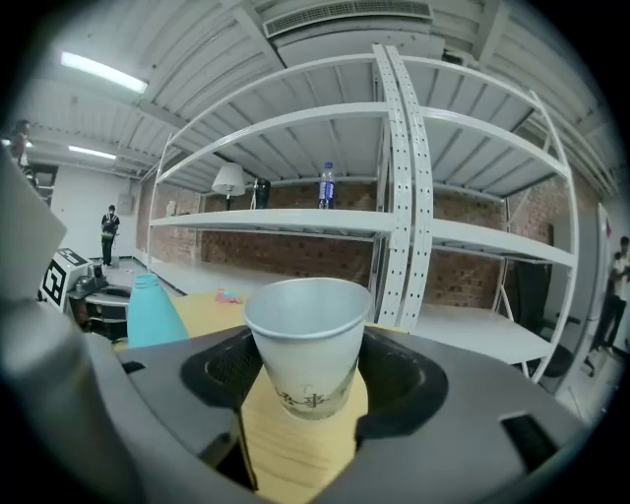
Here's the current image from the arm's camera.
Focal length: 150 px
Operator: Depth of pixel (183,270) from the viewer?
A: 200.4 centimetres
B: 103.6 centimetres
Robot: B
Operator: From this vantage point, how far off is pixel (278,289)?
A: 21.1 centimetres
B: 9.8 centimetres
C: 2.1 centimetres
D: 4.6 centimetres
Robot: B
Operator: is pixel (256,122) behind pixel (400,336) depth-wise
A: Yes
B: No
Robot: A
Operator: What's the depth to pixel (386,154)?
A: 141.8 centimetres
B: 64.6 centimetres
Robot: B
